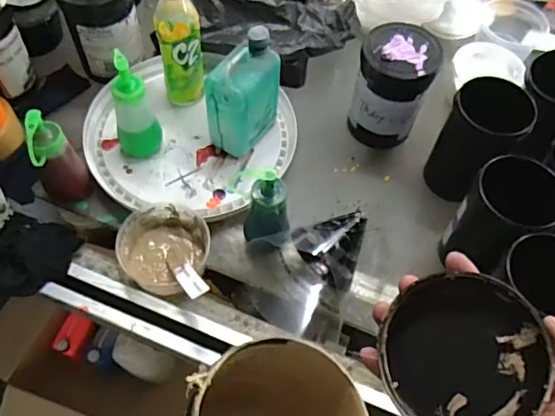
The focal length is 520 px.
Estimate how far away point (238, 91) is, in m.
0.70
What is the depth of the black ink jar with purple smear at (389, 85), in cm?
77.8
